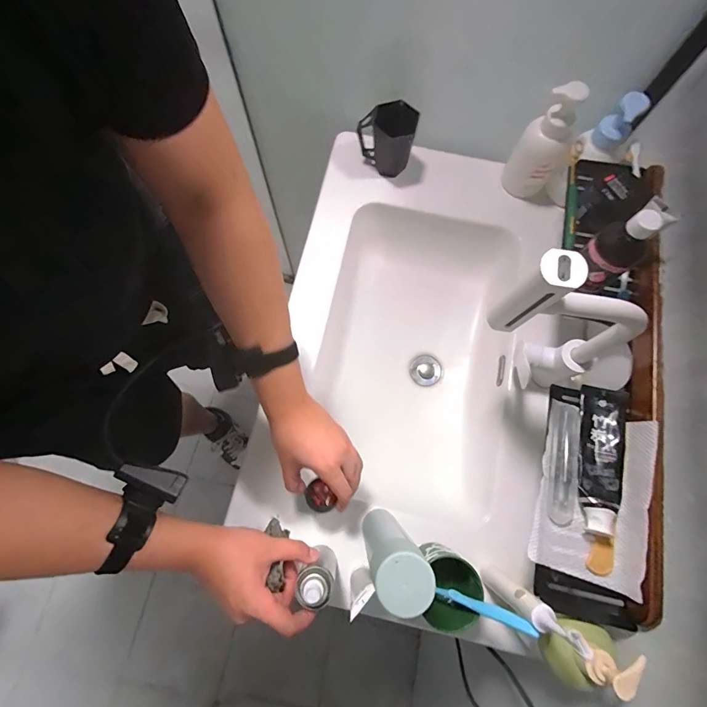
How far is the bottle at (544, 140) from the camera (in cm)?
63.9
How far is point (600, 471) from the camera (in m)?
0.437
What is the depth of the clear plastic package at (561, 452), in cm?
46.5
